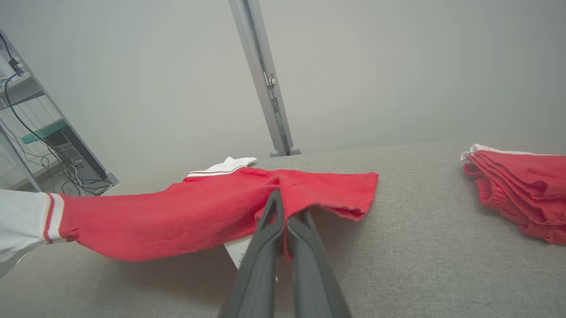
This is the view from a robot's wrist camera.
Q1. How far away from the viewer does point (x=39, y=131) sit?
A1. Approximately 118.1 centimeters.

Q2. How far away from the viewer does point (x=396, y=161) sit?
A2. Approximately 38.1 centimeters.

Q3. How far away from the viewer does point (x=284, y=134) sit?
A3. Approximately 79.7 centimeters.

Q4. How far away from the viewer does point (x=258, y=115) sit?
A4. Approximately 75.7 centimeters.

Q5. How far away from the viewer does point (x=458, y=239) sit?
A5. Approximately 23.3 centimeters.

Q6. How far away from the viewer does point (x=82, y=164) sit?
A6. Approximately 169.6 centimeters.

